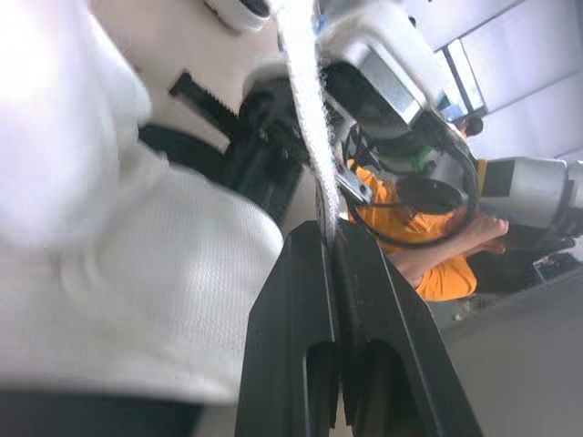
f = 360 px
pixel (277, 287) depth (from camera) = 2.7 in.
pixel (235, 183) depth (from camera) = 6.9 in.
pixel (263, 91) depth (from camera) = 7.0 in.
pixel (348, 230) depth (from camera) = 3.2 in.
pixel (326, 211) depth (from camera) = 3.3 in.
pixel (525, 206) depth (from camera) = 12.7 in.
